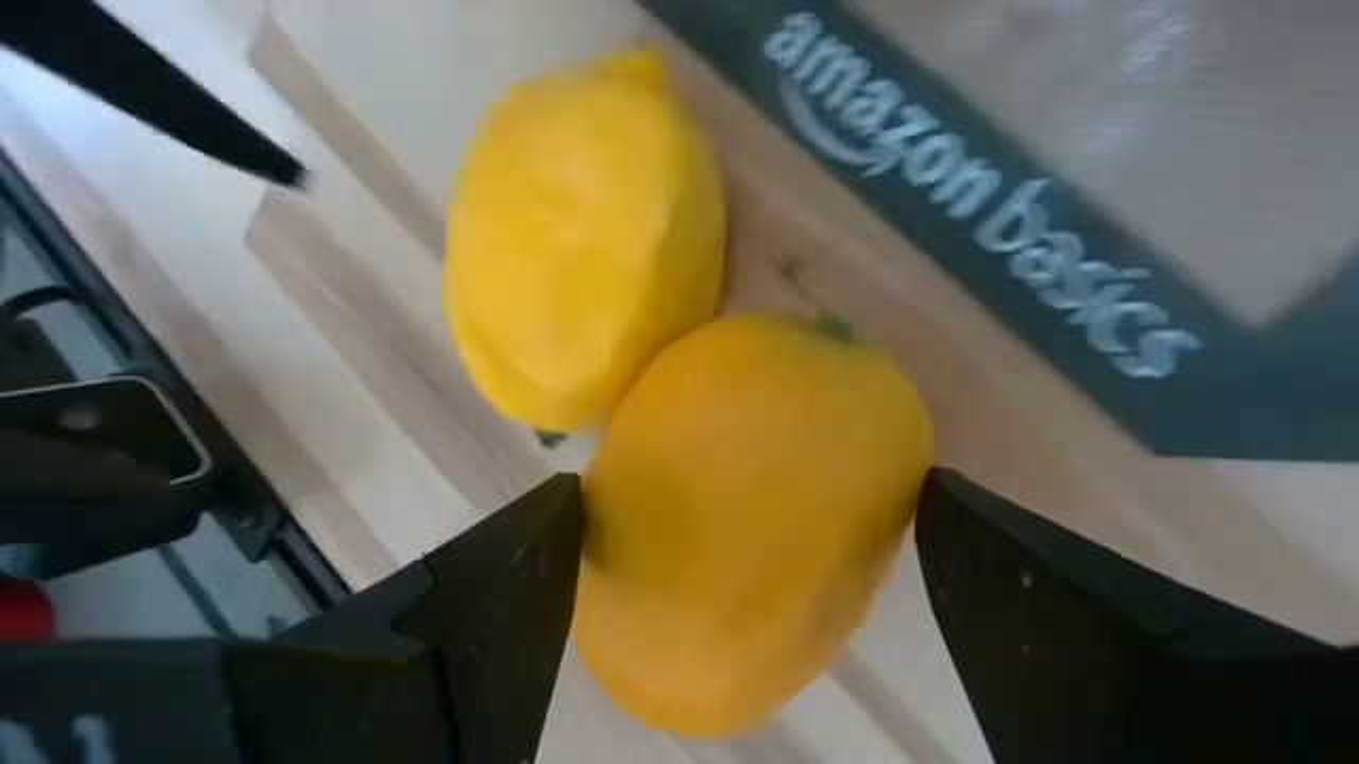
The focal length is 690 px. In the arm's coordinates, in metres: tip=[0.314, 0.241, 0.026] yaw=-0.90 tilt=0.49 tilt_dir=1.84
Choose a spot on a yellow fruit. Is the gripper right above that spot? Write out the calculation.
Yellow fruit: pixel (757, 470)
Spot straight below the gripper: (753, 505)
Error right in the picture ≈ 0.005 m
Error up in the picture ≈ 0.009 m
Picture right, in the arm's axes = (cos(yaw), sin(yaw)) = (cos(-0.90), sin(-0.90)) = (0.622, -0.783)
Picture up, in the arm's axes = (-sin(yaw), cos(yaw)) = (0.783, 0.622)
Move = error right · picture right + error up · picture up = 0.005 · (0.622, -0.783) + 0.009 · (0.783, 0.622) = (0.010, 0.002) m
Target = tip + move = (0.314, 0.241) + (0.010, 0.002) = (0.324, 0.243) m
Length of the move = √(0.010² + 0.002²) = 0.010 m
Lined up (within 0.02 m)? 0.010 < 0.02, so yes
